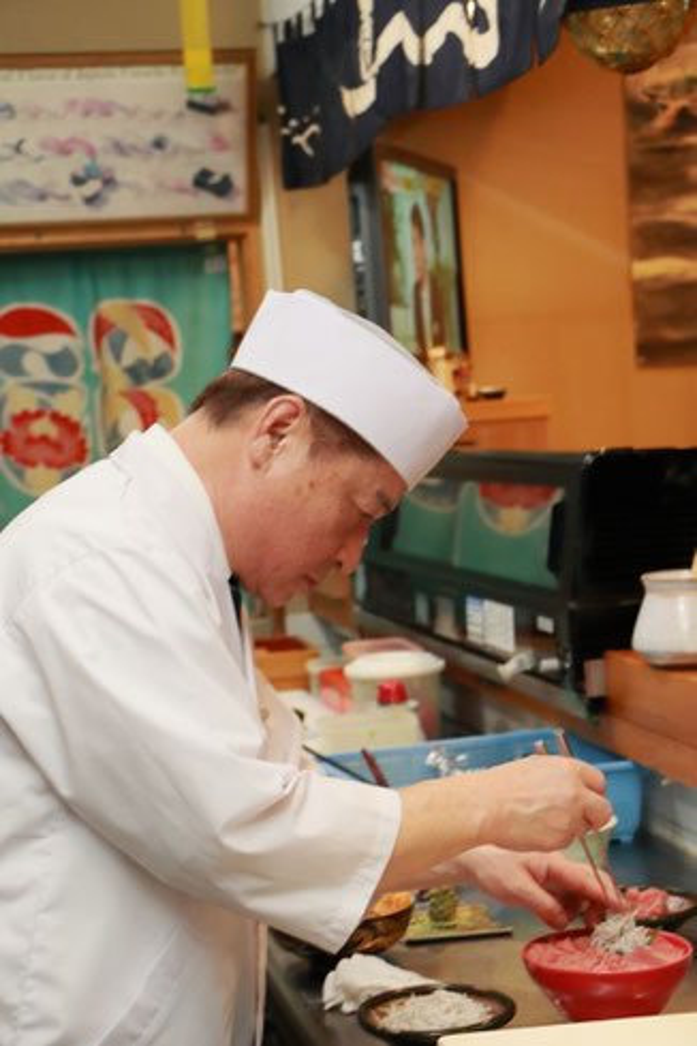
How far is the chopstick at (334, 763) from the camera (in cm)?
308.2
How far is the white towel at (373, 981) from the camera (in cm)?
228.5
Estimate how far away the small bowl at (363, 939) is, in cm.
240.0
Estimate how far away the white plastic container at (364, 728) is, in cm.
348.9
